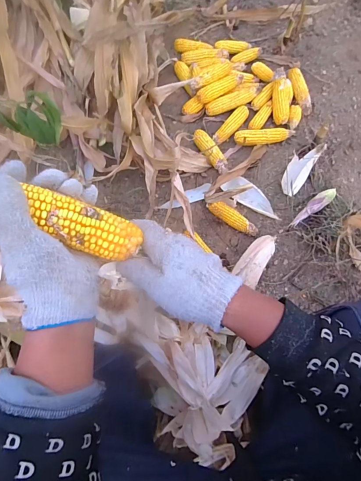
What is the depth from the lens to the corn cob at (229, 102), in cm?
102.1
